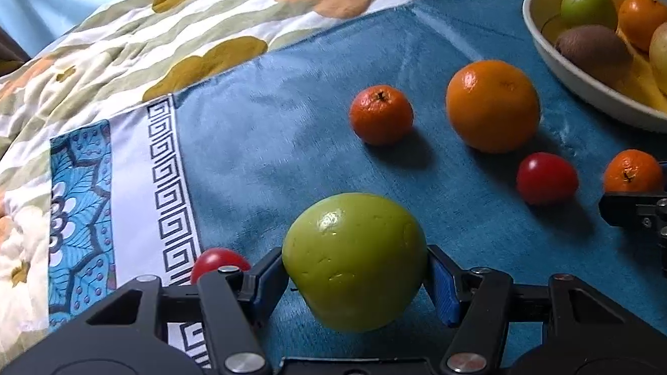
Question: If the small green apple at (585, 5) were dragged vertically to the bottom of the photo, would the bottom-left quarter contain it?
Answer: no

Question: Suppose the small green apple at (585, 5) got nudged directly toward the large green apple at (355, 253). Would it move to the right or left in the image?
Answer: left

Question: If I drag the large green apple at (355, 253) straight away from the cherry tomato at (545, 178), which way does it move in the image, right or left?
Answer: left

Question: Dragging both straight at the camera, does the large green apple at (355, 253) reach it after the cherry tomato at (545, 178)?
Answer: no

Question: Switching sharp focus from the cherry tomato at (545, 178) to the large green apple at (355, 253), should the focus distance move nearer or farther?
Answer: nearer

